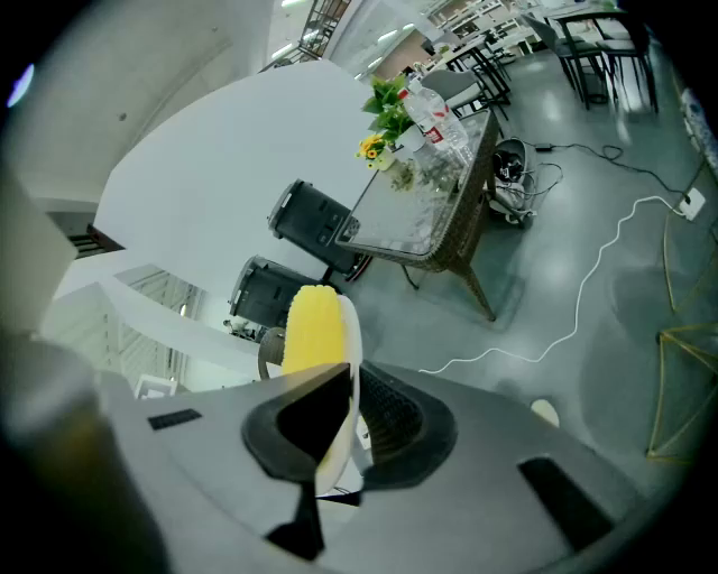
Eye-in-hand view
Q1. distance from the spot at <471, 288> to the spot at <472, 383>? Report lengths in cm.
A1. 44.8 cm

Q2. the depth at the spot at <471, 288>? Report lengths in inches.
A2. 23.6 in

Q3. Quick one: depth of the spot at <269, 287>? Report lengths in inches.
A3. 55.0 in

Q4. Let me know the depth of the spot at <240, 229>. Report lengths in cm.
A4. 174.2 cm

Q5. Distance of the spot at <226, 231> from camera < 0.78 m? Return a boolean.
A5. false

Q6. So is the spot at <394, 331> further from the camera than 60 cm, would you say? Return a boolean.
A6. true

